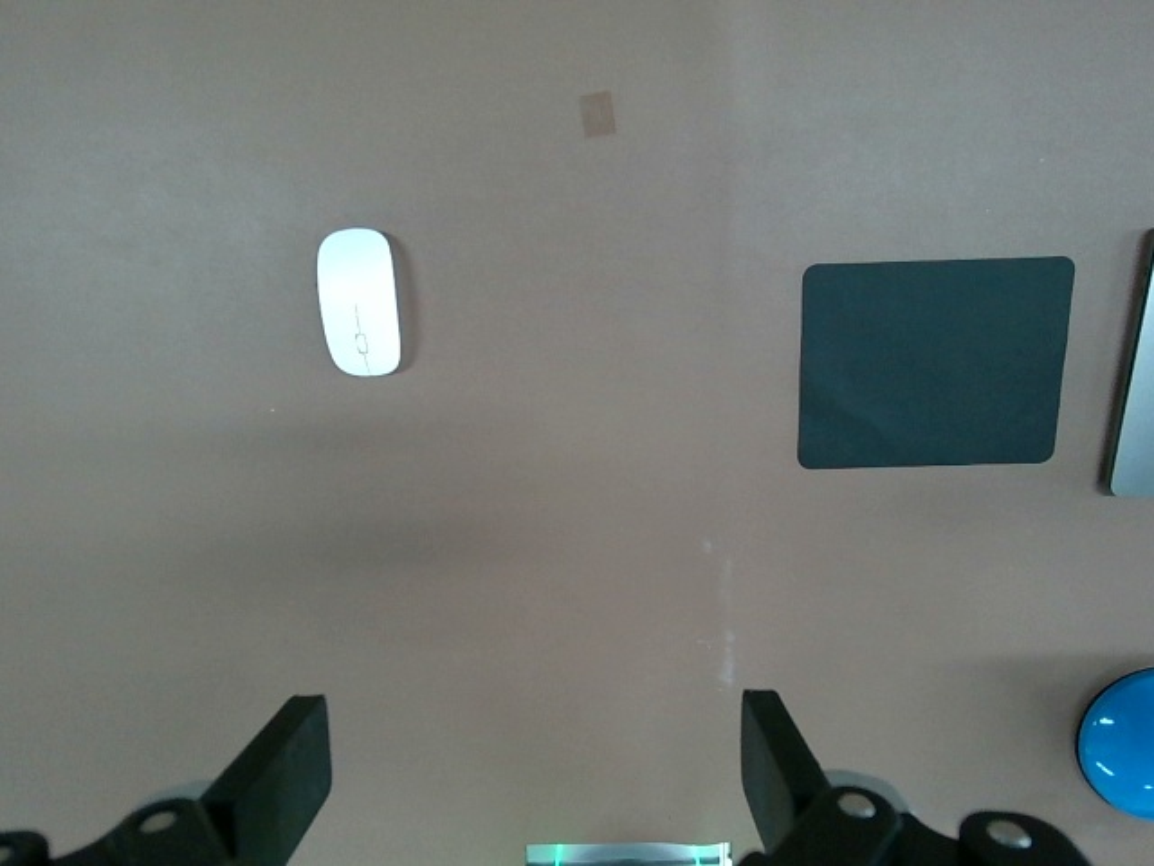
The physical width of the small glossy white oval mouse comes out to 60mm.
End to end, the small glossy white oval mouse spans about 114mm.
